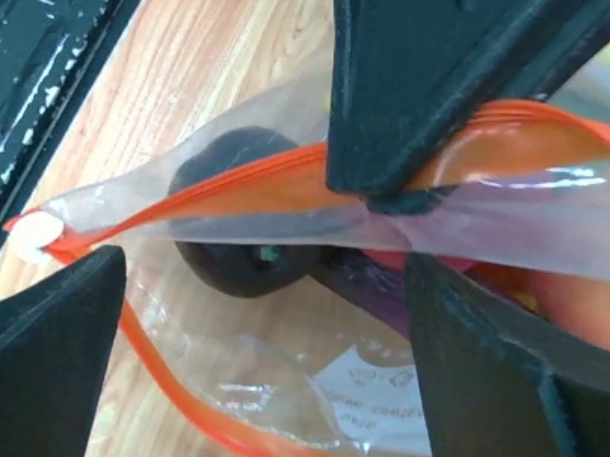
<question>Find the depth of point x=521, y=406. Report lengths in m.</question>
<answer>0.080 meters</answer>
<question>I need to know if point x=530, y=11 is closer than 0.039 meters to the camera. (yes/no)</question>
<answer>No</answer>
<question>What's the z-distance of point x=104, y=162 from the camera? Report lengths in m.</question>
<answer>0.278 meters</answer>
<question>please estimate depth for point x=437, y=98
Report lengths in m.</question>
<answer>0.092 meters</answer>
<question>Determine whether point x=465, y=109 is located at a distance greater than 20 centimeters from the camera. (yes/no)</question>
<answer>No</answer>
